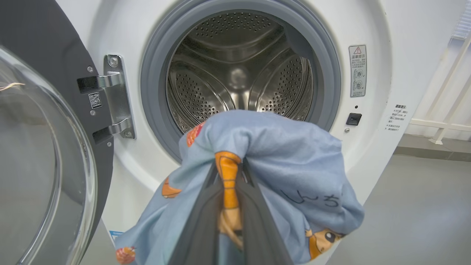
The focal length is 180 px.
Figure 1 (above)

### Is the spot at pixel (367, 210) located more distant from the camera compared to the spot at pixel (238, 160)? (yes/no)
Yes

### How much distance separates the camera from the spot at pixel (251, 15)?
267 mm

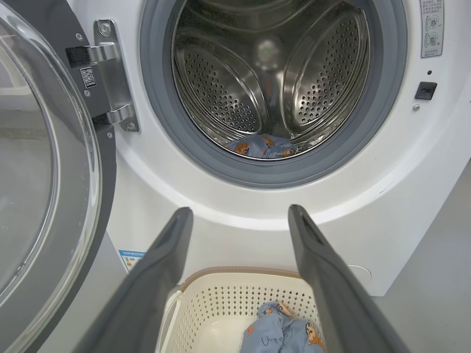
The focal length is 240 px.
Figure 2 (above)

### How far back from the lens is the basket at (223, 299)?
488 mm

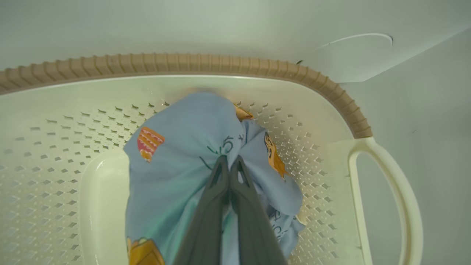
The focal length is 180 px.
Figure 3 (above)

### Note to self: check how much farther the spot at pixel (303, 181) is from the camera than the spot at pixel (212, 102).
72 mm

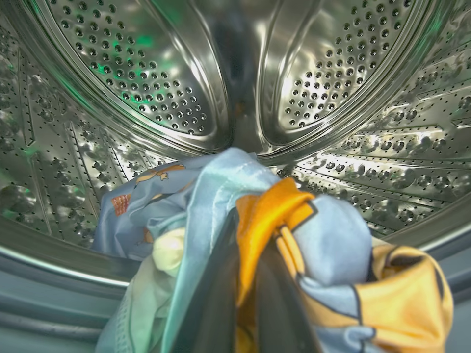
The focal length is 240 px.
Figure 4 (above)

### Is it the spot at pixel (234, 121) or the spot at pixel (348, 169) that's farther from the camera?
The spot at pixel (234, 121)

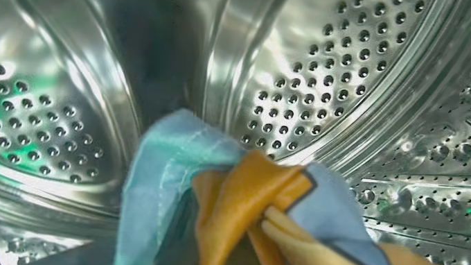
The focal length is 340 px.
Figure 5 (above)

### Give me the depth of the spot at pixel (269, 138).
333 mm

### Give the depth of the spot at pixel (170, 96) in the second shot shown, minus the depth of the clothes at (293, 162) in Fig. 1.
239 mm

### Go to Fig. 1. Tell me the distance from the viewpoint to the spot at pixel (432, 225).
675 mm

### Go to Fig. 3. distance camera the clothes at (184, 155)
101 mm

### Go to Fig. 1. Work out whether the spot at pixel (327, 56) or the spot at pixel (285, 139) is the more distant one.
The spot at pixel (327, 56)

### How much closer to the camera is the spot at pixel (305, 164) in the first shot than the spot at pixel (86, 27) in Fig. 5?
133 mm

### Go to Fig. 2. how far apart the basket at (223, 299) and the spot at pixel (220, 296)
12 mm

